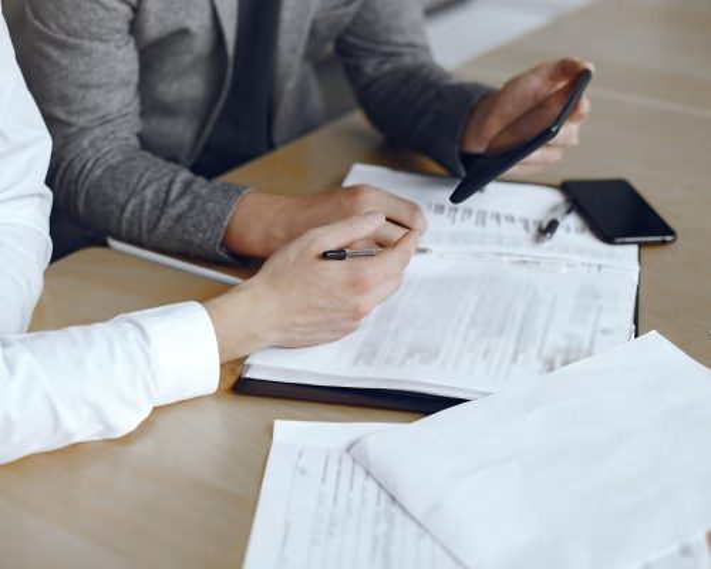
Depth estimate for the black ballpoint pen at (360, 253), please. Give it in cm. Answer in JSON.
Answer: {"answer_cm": 107.5}
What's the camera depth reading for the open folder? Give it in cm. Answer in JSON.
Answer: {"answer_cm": 108.9}
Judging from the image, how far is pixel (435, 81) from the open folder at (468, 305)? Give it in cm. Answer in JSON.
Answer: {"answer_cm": 42.0}
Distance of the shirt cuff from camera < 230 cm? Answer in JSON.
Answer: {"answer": true}
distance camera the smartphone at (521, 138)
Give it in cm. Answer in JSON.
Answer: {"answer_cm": 125.6}
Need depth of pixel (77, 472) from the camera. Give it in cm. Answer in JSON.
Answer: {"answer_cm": 93.9}
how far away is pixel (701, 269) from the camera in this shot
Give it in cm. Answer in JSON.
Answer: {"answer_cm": 117.2}
